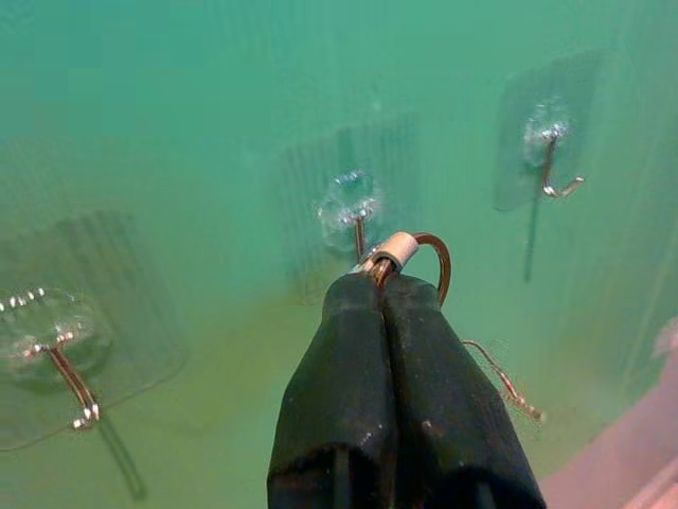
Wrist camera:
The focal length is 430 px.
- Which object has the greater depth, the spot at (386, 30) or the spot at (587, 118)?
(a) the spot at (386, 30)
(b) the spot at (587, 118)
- (b) the spot at (587, 118)
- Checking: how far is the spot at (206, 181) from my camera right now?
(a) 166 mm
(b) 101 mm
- (b) 101 mm
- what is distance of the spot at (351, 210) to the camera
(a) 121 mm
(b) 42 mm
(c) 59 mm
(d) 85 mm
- (a) 121 mm
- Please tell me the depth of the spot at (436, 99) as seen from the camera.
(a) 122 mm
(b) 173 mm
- (a) 122 mm
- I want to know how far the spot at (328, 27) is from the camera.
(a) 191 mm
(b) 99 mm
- (b) 99 mm
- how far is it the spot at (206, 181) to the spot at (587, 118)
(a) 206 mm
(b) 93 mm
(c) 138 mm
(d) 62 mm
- (c) 138 mm
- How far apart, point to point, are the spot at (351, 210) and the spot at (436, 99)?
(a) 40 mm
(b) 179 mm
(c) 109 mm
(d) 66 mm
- (a) 40 mm
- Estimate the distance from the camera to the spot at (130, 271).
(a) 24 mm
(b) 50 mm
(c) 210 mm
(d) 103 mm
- (d) 103 mm
